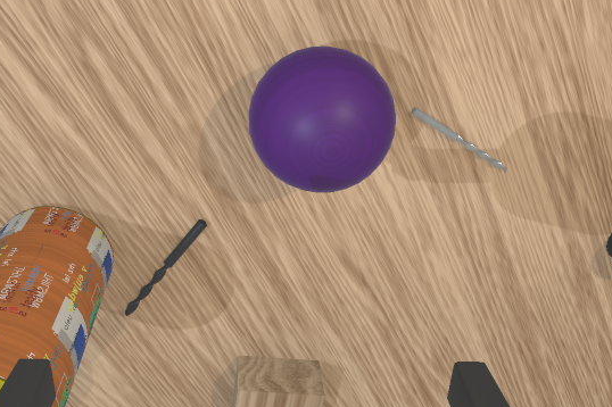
Operator: How far is it, along the gripper's heading, from the fingertips to the drill bit at x=168, y=264?
Robot: 178 millimeters.
Operator: I want to touch the ball at x=322, y=119. How should I move, in my own frame?
Robot: 27 millimeters right, 12 millimeters up and 119 millimeters forward.
Operator: How far in the gripper's pointing direction does the point at x=513, y=141 lie beyond the fingertips?
Robot: 188 millimeters.
